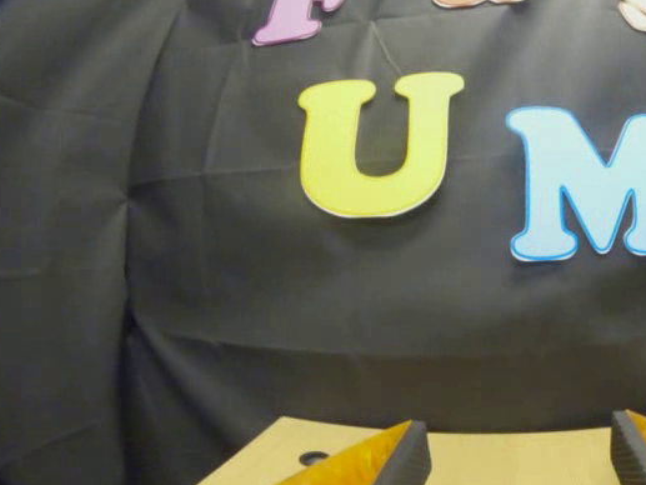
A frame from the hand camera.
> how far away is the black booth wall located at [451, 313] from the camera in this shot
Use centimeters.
That's 72.4 cm.
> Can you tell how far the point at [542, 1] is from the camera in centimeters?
I'd say 70.9 cm.
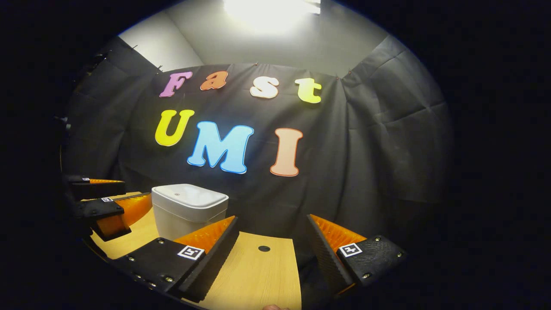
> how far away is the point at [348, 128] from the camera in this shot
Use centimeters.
That's 75.3 cm.
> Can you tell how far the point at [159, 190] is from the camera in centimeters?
I'd say 29.4 cm.
